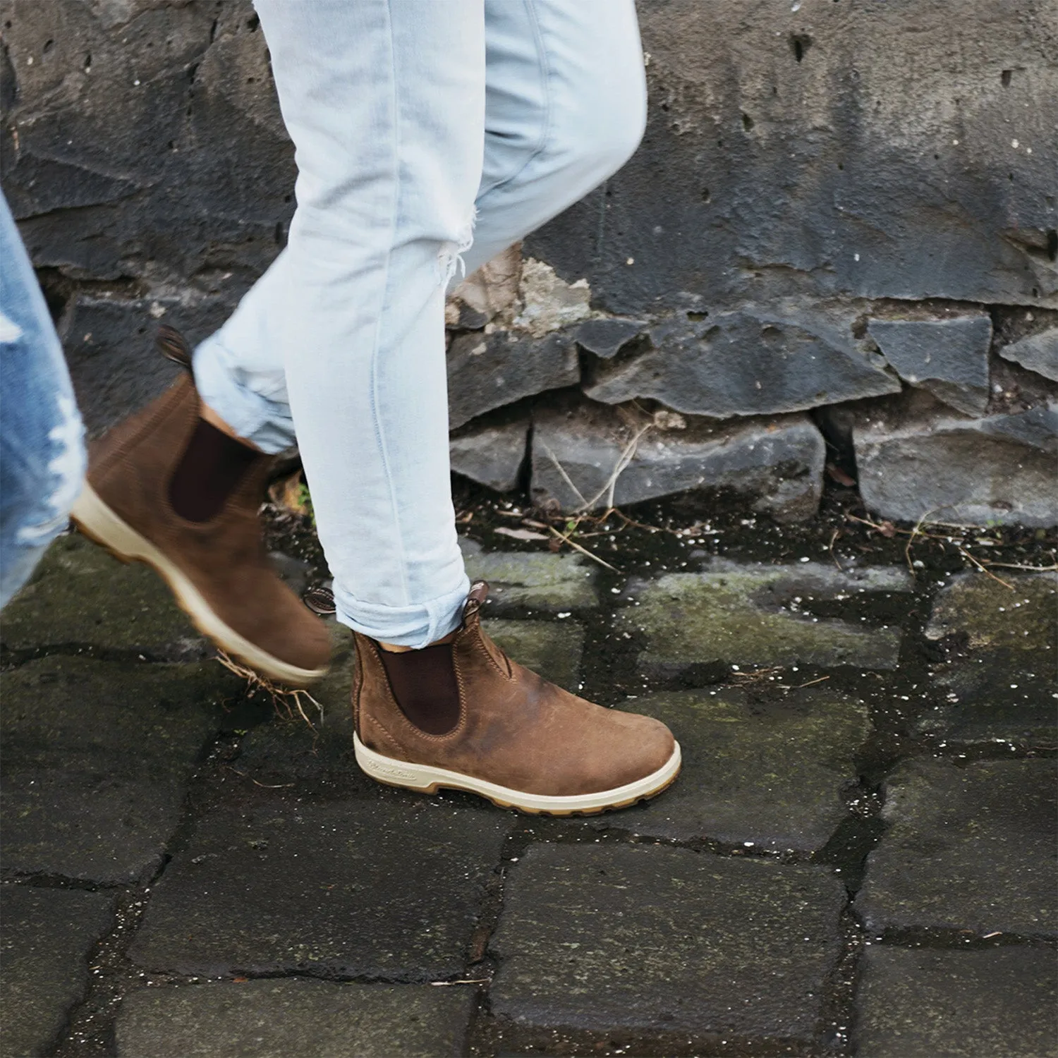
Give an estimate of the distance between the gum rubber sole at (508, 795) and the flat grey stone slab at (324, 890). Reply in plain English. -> The actual distance between the gum rubber sole at (508, 795) and the flat grey stone slab at (324, 890) is close to 0.20 metres.
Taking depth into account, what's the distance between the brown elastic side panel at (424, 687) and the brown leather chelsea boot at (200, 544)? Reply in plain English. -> The distance from the brown elastic side panel at (424, 687) to the brown leather chelsea boot at (200, 544) is 0.24 metres.
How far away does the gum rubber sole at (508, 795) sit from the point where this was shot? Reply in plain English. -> The gum rubber sole at (508, 795) is at a depth of 1.87 metres.
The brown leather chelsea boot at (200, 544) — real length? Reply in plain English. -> At full length, the brown leather chelsea boot at (200, 544) measures close to 0.29 metres.
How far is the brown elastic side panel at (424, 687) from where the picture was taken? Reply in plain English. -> The z-distance from the camera to the brown elastic side panel at (424, 687) is 1.85 metres.
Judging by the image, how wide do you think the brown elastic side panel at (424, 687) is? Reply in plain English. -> To fit around the brown elastic side panel at (424, 687), the fingers should spread 0.06 metres.
